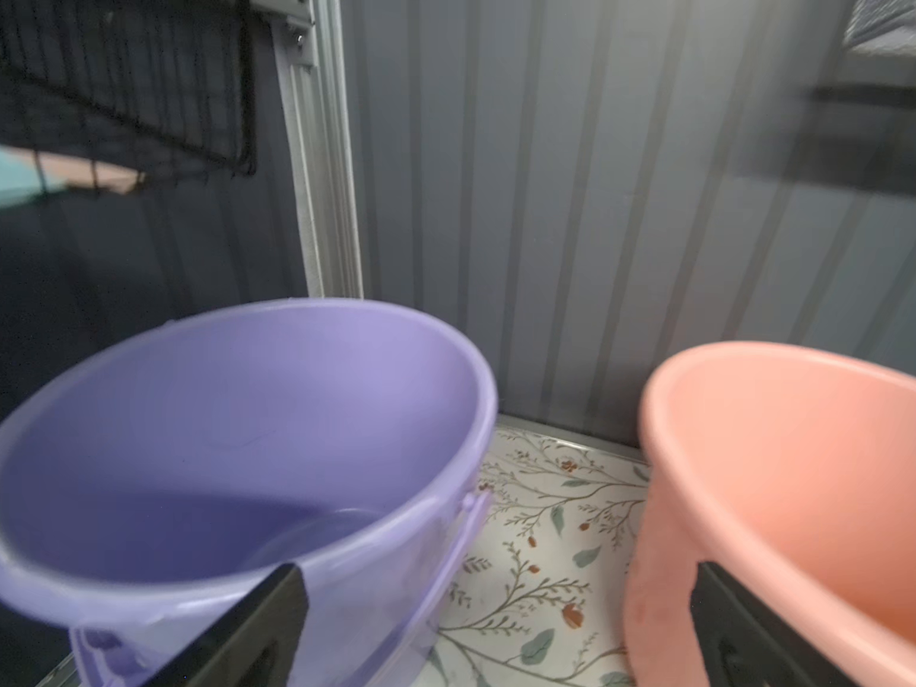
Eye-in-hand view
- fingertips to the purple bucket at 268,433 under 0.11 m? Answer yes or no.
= no
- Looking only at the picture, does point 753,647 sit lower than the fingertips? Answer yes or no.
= yes
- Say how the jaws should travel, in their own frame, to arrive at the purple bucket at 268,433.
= left 0.167 m, then down 0.092 m, then forward 0.175 m
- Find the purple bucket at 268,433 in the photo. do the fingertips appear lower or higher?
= lower
